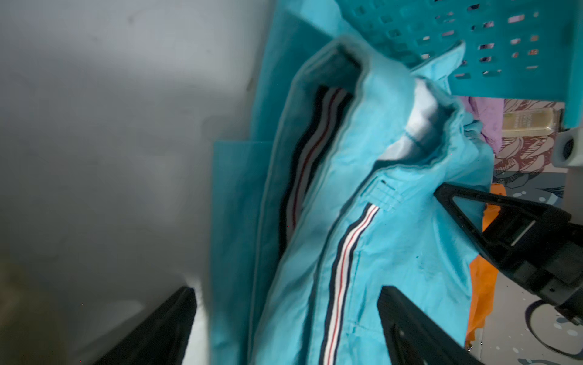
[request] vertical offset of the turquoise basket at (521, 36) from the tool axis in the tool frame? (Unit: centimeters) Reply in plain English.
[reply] Move the gripper 10.4 cm up.
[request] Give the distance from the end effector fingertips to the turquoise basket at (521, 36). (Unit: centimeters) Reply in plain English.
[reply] Something like 19.0 cm.
